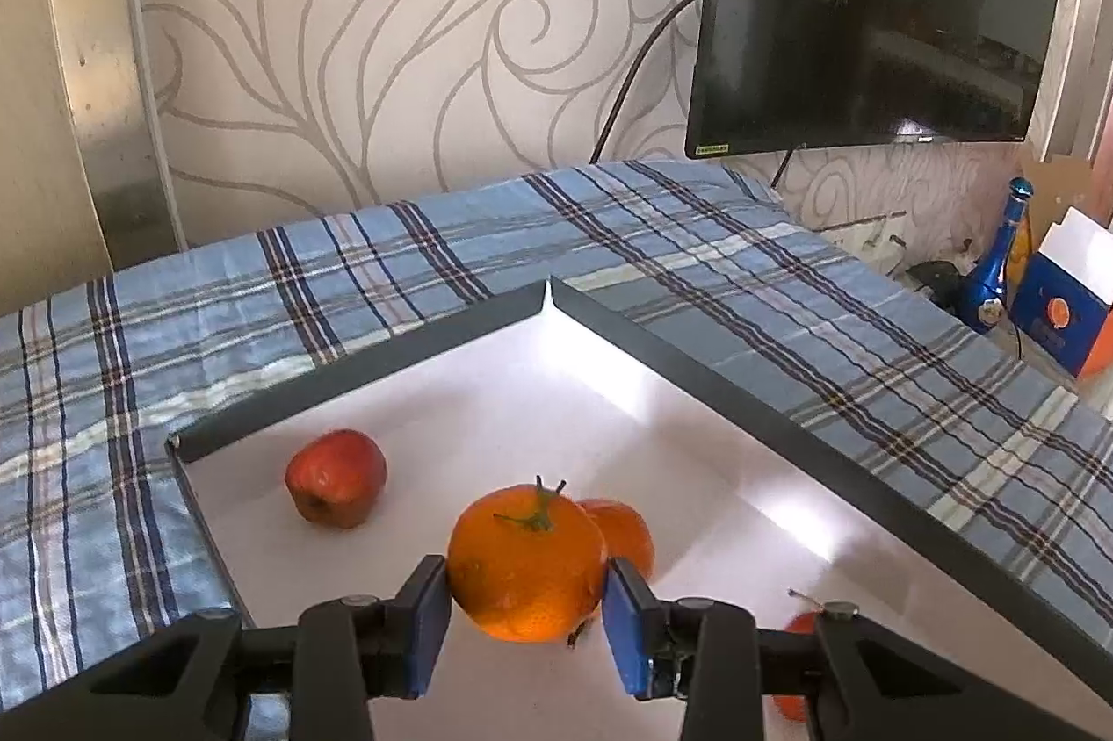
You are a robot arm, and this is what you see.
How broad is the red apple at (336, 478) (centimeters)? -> Approximately 3.5 centimeters.
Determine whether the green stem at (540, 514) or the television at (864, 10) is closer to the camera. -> Looks like the green stem.
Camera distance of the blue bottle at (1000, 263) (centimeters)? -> 95.5 centimeters from the camera.
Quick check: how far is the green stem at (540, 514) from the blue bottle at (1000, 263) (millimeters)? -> The distance is about 1228 millimeters.
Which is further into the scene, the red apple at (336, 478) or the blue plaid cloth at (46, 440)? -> The more distant is the blue plaid cloth.
